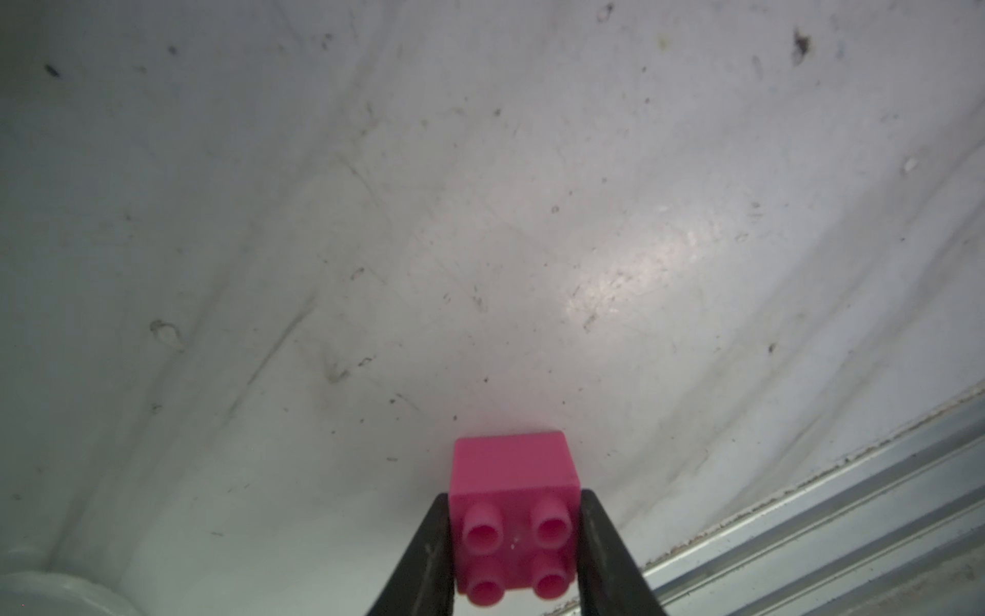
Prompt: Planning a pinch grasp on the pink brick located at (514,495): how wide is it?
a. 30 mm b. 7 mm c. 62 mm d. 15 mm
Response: a

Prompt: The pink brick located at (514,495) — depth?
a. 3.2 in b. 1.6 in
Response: a

